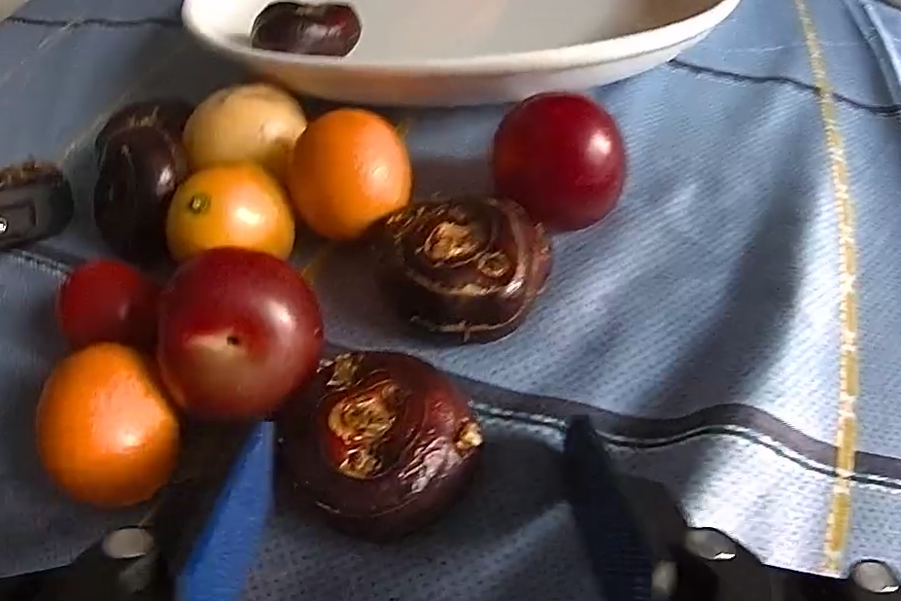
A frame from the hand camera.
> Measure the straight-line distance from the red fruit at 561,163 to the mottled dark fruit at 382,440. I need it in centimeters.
8.3 cm
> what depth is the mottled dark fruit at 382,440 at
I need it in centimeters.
11.4 cm
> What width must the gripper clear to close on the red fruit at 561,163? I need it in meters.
0.036 m
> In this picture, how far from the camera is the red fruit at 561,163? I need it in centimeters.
15.0 cm
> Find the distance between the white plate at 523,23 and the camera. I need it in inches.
9.6 in
